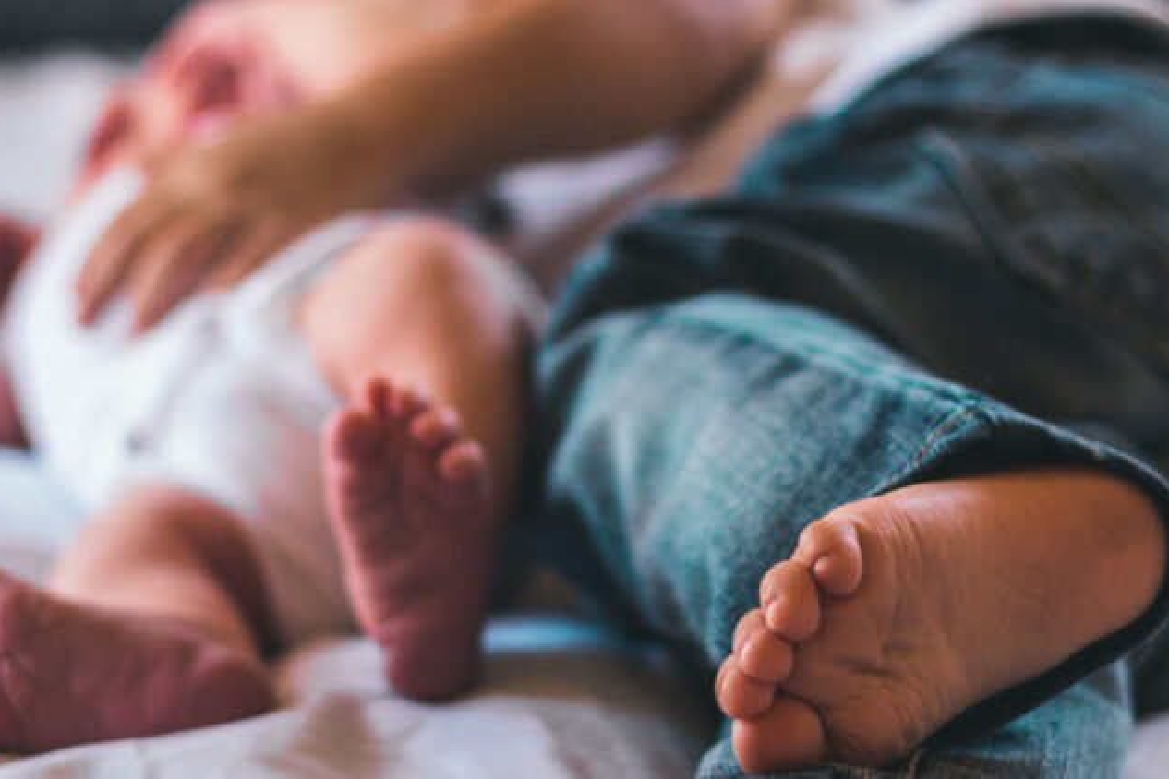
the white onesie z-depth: 65.9 cm
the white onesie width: 17.0 cm
